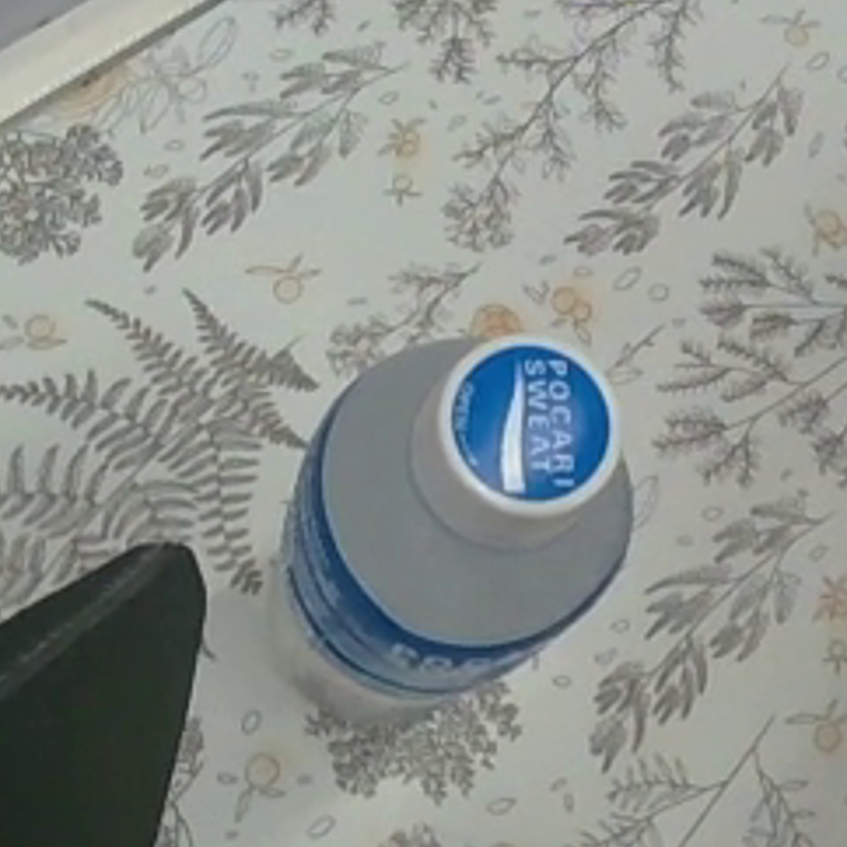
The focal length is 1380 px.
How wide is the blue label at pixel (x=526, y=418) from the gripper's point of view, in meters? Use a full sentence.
Width-wise, the blue label at pixel (x=526, y=418) comes in at 0.023m.
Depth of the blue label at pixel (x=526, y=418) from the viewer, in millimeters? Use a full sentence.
From the viewpoint of this photo, the blue label at pixel (x=526, y=418) is 208mm away.
